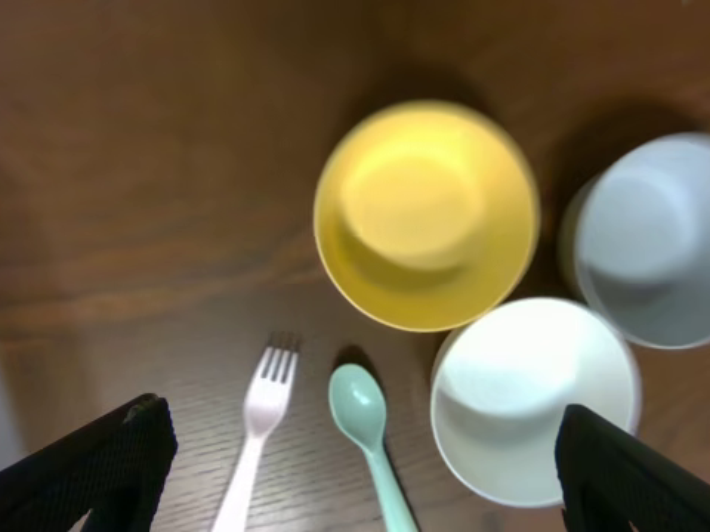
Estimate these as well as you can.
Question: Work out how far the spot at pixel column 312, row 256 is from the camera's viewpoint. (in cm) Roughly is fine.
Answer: 30 cm

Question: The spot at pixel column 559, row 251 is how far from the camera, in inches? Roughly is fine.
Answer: 12 in

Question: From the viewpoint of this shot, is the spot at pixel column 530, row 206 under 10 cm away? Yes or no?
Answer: No

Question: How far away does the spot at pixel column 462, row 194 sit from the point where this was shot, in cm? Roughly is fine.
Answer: 30 cm

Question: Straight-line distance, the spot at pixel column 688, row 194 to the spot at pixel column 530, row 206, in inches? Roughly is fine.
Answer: 5 in

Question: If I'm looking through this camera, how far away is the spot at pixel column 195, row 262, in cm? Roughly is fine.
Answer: 29 cm

